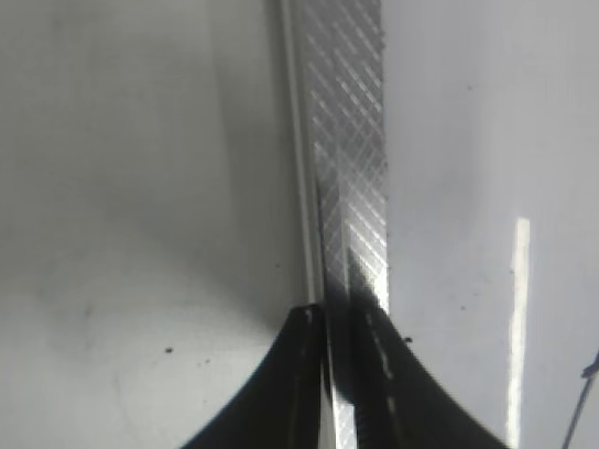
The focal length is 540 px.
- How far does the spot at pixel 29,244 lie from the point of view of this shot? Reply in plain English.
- The spot at pixel 29,244 sits 10.5 cm from the camera.
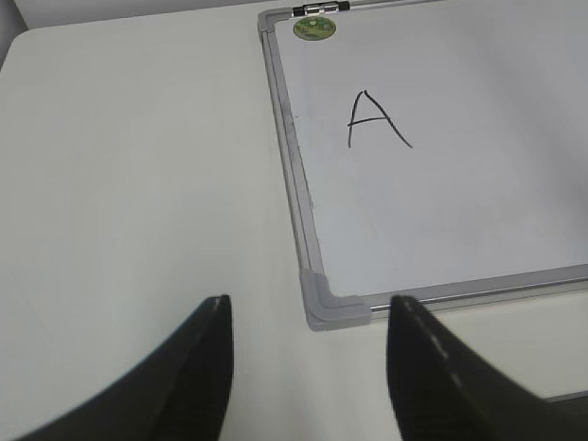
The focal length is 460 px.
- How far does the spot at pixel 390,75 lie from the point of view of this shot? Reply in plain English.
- The spot at pixel 390,75 sits 52.6 cm from the camera.
